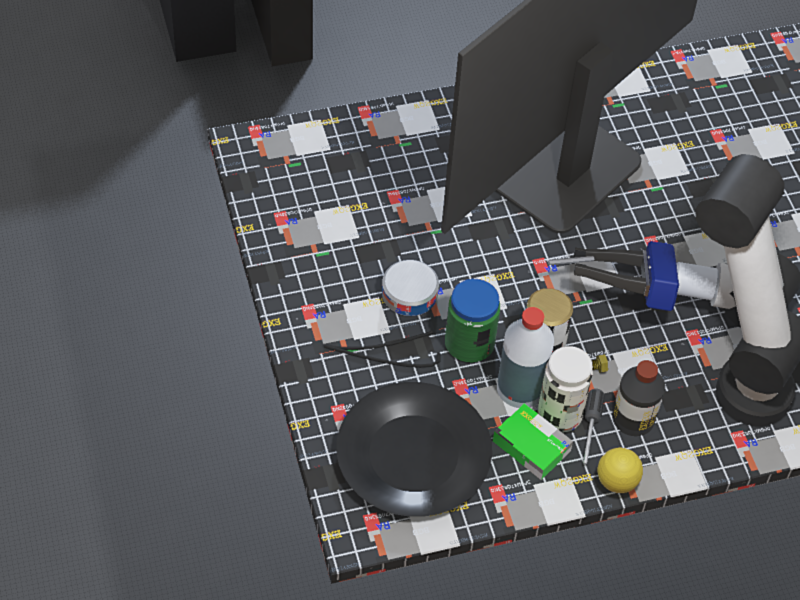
1. Between the bottle @ [525, 359] and the monitor @ [544, 97], how far is it? I need it in metres. Use a full sentence.
The distance from the monitor @ [544, 97] to the bottle @ [525, 359] is 0.40m.
2. More than 0.03m wide: is that true of the bottle @ [525, 359]?
yep
3. How far back from the lens is the bottle @ [525, 359]? I need it in metres. Use a full sentence.
Along the camera's viewing axis, the bottle @ [525, 359] is 2.42m out.
